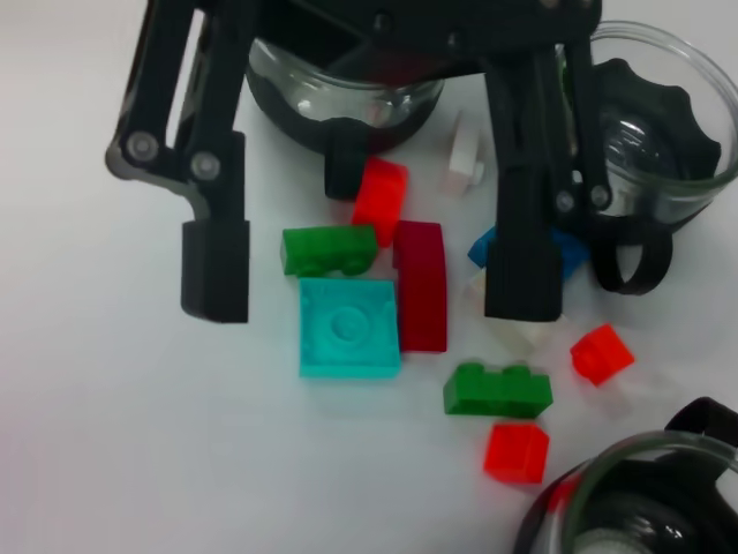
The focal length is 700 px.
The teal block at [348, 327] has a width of 3.2 cm.
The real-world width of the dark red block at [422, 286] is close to 1.7 cm.
